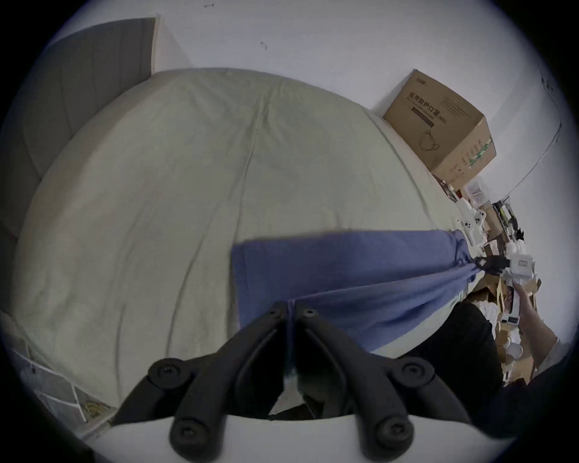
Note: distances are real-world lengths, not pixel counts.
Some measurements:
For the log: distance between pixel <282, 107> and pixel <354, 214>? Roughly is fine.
375mm
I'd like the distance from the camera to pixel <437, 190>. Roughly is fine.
556mm
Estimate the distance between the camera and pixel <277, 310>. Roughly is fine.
94mm
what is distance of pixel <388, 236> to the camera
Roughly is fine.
258mm
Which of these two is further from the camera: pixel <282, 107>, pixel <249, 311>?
Pixel <282, 107>
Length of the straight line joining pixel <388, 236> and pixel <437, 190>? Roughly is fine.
597mm
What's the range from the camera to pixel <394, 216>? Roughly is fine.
302mm
